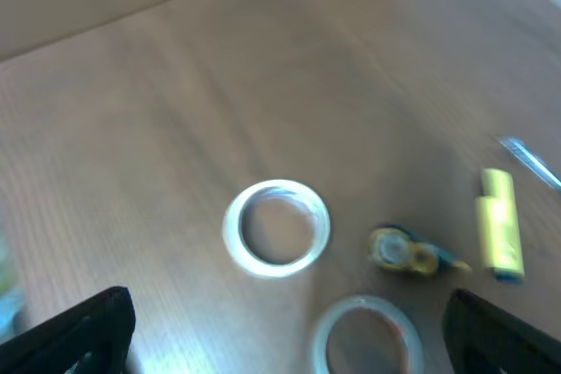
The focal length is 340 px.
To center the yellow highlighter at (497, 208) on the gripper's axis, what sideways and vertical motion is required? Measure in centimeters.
Right: 21.5 cm, then down: 9.7 cm
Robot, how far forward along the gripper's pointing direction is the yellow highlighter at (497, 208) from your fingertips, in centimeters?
22.7 cm
